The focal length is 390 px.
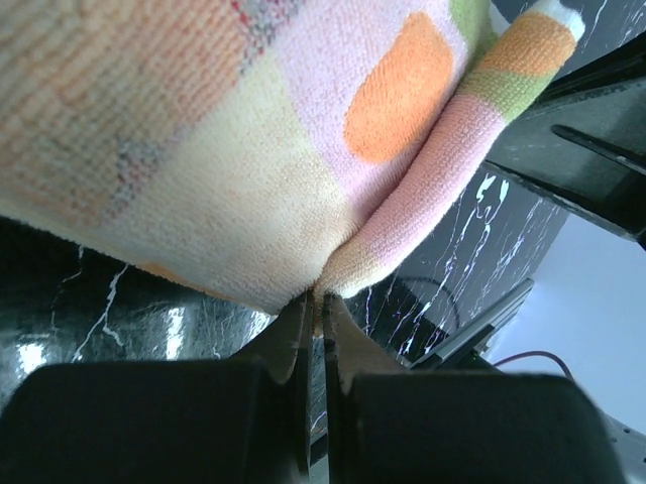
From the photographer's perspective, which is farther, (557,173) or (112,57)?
(557,173)

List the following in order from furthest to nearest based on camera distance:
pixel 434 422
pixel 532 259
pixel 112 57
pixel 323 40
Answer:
pixel 532 259, pixel 323 40, pixel 112 57, pixel 434 422

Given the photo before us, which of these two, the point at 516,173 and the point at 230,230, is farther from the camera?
the point at 516,173

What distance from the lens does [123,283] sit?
100 mm

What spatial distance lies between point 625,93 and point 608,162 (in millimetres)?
26

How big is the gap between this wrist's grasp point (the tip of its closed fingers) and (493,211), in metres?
0.204

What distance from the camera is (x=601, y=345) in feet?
2.187

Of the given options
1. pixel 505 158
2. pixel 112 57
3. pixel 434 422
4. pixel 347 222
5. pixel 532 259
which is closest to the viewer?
pixel 434 422

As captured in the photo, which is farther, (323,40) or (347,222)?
(347,222)

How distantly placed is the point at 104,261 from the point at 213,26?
5.9 cm

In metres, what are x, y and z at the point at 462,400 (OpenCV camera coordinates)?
(0.012, 0.013, 0.033)

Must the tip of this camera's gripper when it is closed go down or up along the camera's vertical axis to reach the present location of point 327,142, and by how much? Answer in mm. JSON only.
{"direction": "up", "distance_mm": 47}

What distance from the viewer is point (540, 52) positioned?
120 mm

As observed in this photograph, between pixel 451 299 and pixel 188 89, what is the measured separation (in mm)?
315

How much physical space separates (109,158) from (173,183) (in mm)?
13

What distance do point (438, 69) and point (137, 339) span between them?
12.0cm

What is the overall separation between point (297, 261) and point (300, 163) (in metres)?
0.030

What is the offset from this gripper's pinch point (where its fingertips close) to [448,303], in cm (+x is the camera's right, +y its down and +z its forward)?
(11.1, 3.1, 19.6)

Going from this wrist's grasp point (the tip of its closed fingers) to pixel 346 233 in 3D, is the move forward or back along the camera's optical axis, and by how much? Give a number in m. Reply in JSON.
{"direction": "back", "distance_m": 0.018}

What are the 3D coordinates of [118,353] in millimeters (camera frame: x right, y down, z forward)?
(-58, 30, 110)

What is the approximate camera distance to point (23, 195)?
0.215 feet

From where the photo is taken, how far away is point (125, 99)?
6.6cm

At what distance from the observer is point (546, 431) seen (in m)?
0.030

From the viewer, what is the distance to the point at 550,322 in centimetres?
71.4

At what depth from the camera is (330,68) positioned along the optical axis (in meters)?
0.092

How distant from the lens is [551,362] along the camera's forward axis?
72.6 centimetres

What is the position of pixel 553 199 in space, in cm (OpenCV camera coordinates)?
(9.1, -1.9, 15.5)
